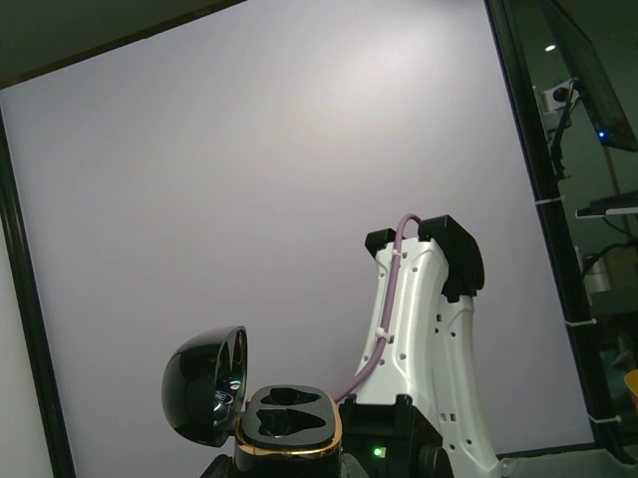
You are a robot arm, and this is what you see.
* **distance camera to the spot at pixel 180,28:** 84 cm.
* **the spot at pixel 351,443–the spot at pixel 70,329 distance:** 76 cm.
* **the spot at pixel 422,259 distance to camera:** 42 cm.
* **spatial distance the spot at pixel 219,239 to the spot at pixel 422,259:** 50 cm.
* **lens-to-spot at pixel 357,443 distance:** 32 cm.
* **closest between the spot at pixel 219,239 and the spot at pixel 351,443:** The spot at pixel 351,443.
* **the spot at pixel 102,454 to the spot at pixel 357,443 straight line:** 76 cm.
